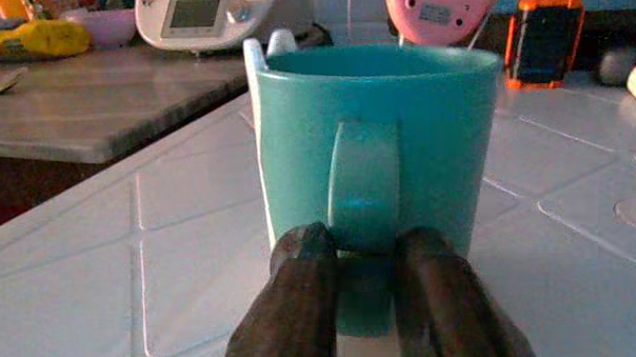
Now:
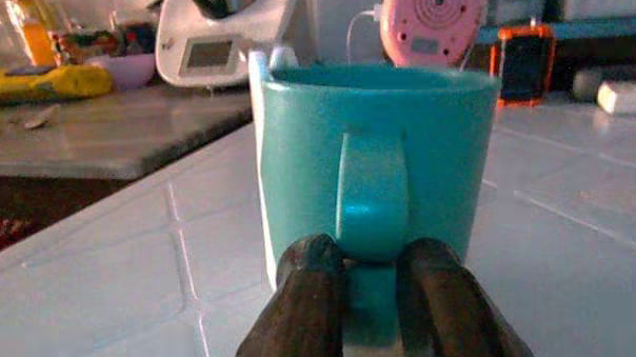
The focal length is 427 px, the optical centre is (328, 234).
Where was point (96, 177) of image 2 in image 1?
[59, 160]
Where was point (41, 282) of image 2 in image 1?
out of view
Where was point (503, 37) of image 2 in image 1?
[525, 7]
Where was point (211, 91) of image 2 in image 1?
[196, 55]
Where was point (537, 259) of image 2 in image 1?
[575, 306]
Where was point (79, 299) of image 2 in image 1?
[6, 346]
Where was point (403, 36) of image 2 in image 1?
[412, 1]
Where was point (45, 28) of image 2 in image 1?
out of view
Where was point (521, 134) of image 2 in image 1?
[542, 123]
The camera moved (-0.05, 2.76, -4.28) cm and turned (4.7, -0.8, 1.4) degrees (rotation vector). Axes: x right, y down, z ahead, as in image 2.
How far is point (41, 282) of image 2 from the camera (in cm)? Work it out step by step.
Same point in image 1: out of view, so can't triangulate
Depth by eye: about 21.8 cm
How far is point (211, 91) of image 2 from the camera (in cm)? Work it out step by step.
Same point in image 1: (196, 55)
Lens distortion: small
Without the rotation = (196, 55) rotated by (-4.7, 0.8, -1.4) degrees = (203, 99)
Disparity in x = 203 - 211 = -8 px, too small to triangulate
Depth by eye: about 77.4 cm
